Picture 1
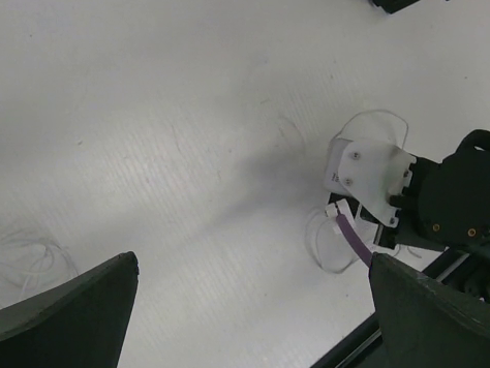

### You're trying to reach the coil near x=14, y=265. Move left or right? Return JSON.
{"estimate": "left"}

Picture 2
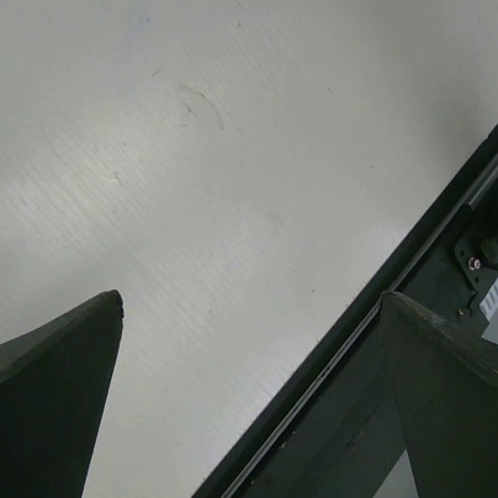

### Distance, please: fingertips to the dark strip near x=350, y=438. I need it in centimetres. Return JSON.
{"estimate_cm": 36.4}

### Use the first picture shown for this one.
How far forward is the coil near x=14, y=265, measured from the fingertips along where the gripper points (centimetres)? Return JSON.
{"estimate_cm": 7.9}

